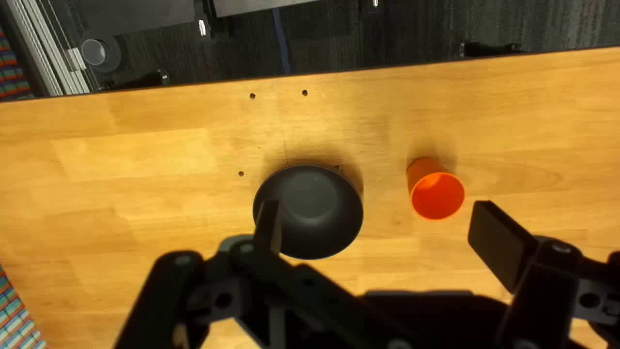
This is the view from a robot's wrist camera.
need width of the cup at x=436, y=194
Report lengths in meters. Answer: 0.080
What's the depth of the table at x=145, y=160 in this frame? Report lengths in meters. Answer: 0.607
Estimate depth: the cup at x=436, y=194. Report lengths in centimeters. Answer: 56.9
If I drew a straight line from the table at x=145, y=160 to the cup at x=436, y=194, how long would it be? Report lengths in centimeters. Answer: 48.9
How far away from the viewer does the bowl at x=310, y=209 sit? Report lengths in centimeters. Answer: 61.9
